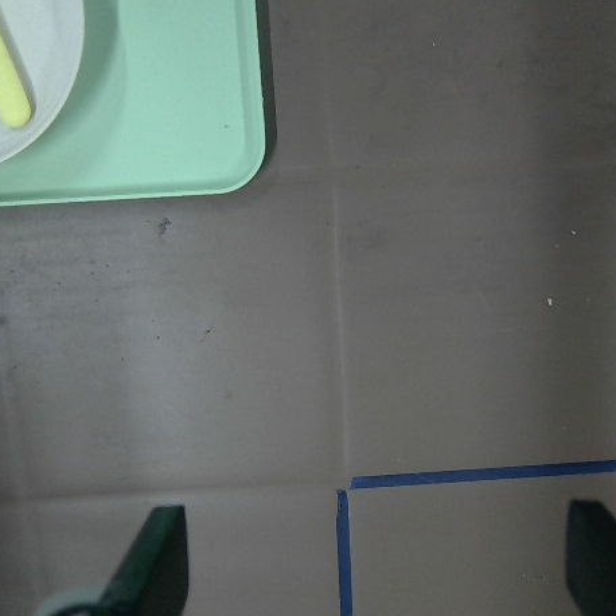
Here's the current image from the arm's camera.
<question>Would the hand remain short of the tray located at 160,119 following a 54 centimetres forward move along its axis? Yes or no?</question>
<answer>No.</answer>
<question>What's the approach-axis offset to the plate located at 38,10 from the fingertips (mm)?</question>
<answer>267 millimetres.</answer>
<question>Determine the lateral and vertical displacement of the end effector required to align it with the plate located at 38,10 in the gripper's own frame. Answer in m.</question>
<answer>0.202 metres left / 0.217 metres up.</answer>
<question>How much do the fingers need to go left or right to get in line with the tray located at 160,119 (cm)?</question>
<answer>12.7 centimetres left.</answer>
